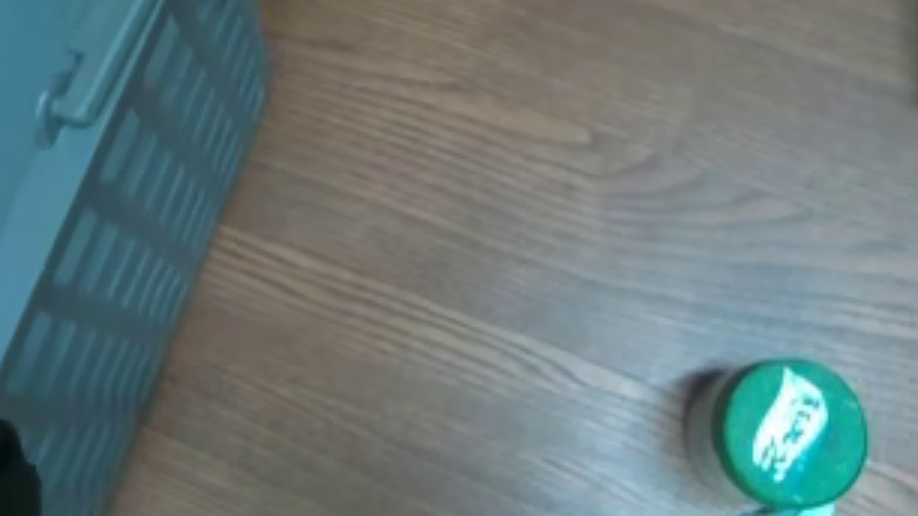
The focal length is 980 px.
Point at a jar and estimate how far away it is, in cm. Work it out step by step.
Pixel: (775, 418)
Endpoints: (777, 361), (777, 508)
Span in pixels = 508 - 361 = 147 px
Real span ≈ 6.3 cm
Distance = focal length × real span / span in pixels = 980 × 6.3 / 147 = 42.0 cm
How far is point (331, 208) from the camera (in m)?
0.540
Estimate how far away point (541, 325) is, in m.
0.526
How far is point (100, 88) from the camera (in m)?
0.265
